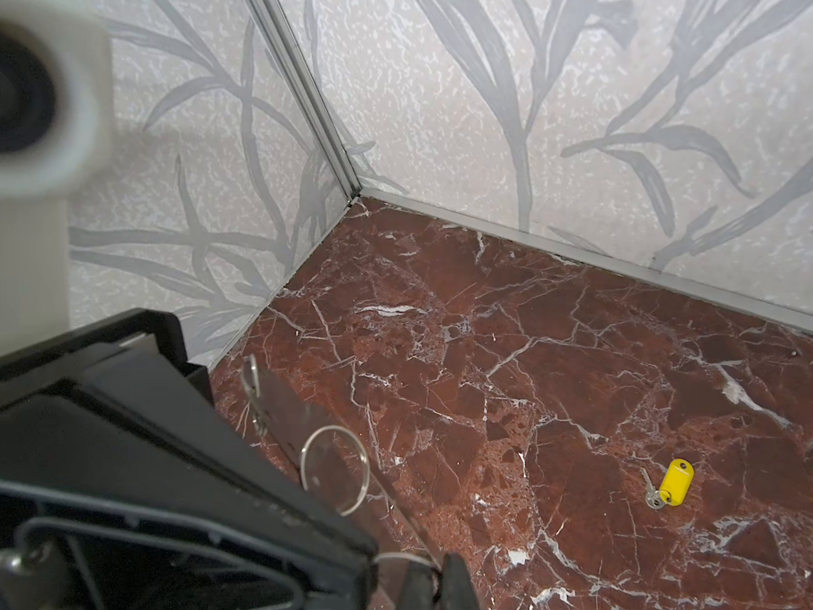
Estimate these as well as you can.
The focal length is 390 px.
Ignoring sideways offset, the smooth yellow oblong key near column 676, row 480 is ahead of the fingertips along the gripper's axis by 24.0 centimeters.
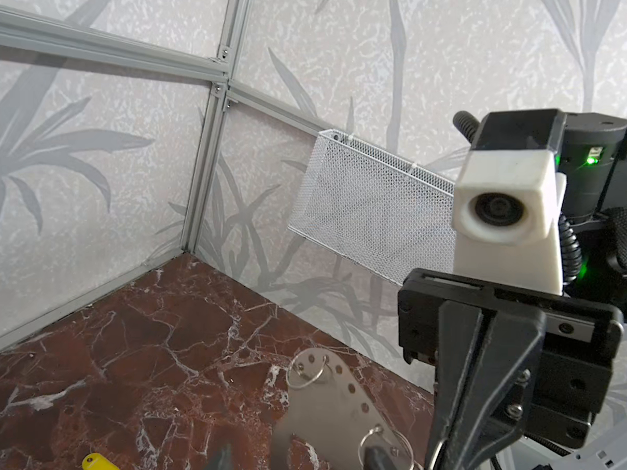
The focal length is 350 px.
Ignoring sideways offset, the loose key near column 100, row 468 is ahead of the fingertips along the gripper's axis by 21.1 centimeters.
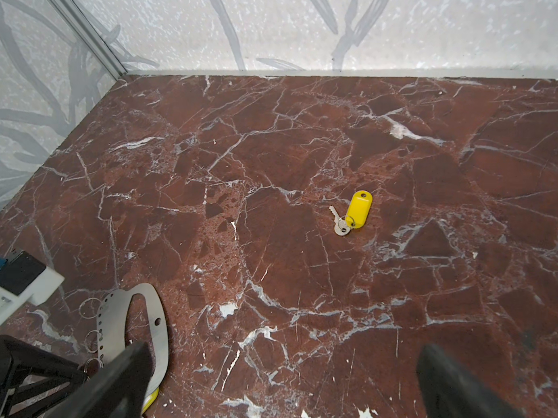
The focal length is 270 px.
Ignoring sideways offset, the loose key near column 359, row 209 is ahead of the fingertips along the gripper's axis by 21.0 centimeters.
